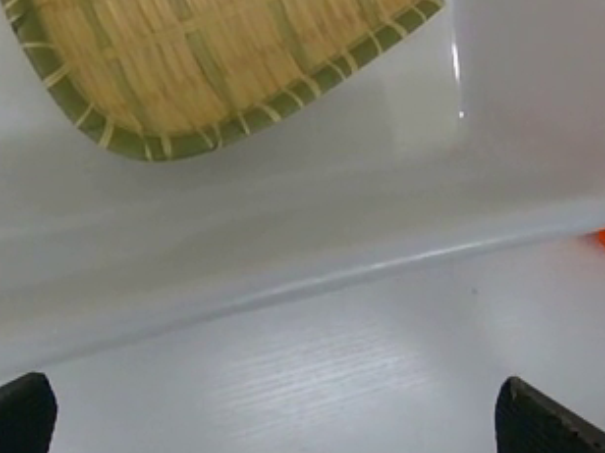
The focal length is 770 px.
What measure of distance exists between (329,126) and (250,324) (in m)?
0.120

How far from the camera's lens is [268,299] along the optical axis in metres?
0.302

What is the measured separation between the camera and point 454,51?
470mm

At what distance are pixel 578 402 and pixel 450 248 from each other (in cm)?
28.0

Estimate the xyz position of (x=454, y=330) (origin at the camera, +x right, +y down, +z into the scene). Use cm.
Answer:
(9.8, 6.8, 49.5)

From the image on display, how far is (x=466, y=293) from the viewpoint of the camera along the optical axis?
1.630 feet

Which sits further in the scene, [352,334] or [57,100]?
[352,334]

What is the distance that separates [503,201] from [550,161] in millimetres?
56

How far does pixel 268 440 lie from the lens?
44.8cm

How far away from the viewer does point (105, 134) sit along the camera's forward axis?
353mm

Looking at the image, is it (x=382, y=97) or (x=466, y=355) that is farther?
(x=466, y=355)

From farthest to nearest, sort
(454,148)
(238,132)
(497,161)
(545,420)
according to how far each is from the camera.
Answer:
(454,148), (497,161), (238,132), (545,420)

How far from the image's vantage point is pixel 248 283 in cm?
29.8

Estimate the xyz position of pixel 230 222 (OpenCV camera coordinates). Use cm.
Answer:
(-3.6, -0.1, 39.5)

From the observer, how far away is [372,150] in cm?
45.3

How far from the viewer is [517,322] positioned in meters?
0.517

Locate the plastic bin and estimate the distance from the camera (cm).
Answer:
[262, 246], 33.3 cm

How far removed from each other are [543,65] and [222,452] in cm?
27.8
